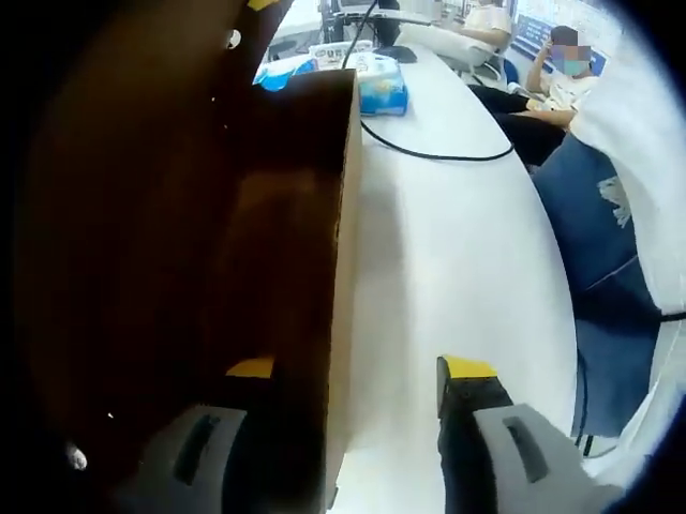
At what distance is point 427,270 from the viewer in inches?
6.71

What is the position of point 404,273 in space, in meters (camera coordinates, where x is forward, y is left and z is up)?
(0.171, -0.037, -0.010)

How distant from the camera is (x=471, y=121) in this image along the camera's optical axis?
0.806 feet

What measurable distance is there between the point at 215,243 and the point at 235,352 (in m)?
0.104

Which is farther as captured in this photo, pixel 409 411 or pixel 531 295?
pixel 531 295

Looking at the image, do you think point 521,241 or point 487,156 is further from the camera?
point 487,156

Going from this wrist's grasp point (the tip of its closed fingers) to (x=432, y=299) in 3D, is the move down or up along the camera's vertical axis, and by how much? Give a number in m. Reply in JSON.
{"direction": "up", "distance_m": 0.021}

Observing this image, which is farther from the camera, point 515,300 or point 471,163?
point 471,163

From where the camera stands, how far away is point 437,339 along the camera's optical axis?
0.150m

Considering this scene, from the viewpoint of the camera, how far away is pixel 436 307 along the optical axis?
15.9cm

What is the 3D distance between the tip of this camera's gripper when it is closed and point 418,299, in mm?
66

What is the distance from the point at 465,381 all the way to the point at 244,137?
271mm

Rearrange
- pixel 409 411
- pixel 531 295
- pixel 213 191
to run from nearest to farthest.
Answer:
1. pixel 409 411
2. pixel 531 295
3. pixel 213 191

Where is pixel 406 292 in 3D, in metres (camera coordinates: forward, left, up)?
(0.165, -0.038, -0.025)

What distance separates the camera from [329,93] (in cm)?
15.9

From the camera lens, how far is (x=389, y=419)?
0.130 meters

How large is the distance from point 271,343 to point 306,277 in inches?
2.28

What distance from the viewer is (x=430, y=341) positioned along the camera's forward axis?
15.0cm

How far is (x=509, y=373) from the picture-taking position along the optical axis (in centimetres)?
13.2

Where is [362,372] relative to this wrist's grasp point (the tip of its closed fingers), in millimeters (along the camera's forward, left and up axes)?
(21, -7, -28)

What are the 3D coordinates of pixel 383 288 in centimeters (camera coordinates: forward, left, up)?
(16.8, -2.0, -2.1)

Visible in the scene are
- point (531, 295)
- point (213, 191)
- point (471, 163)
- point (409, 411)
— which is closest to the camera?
point (409, 411)

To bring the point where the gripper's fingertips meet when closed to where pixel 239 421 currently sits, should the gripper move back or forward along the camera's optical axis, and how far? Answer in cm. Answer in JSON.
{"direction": "back", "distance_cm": 7.1}

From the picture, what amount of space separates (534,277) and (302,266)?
207 millimetres

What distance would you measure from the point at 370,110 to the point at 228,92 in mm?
170

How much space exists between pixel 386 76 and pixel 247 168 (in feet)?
0.651

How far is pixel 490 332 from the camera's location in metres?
0.147
